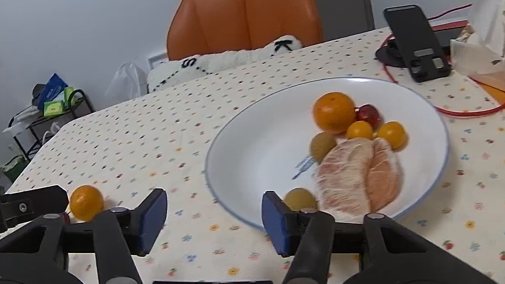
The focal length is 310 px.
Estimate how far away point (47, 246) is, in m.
0.07
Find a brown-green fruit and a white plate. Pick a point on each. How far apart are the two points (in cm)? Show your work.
Brown-green fruit: at (324, 141), depth ≈ 25.2 cm
White plate: at (257, 154), depth ≈ 29.8 cm
Offset in the image plane ≈ 5.4 cm
Depth offset = 29.8 − 25.2 = 4.6 cm
Total distance = √(offset in the image plane² + depth offset²) = √(5.4² + 4.6²) = 7.1 cm
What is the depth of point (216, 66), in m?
0.80
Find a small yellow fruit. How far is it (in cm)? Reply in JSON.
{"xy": [361, 128], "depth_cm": 24.7}
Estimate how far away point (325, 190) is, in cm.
20.6
